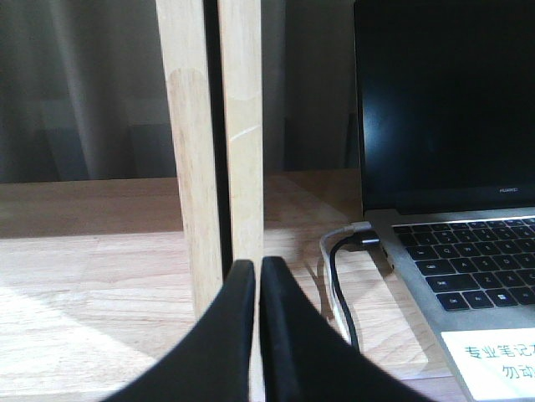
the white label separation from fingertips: 22.8 centimetres
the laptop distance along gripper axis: 32.4 centimetres
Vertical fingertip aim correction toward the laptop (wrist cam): Up
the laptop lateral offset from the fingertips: Right: 19.4 centimetres
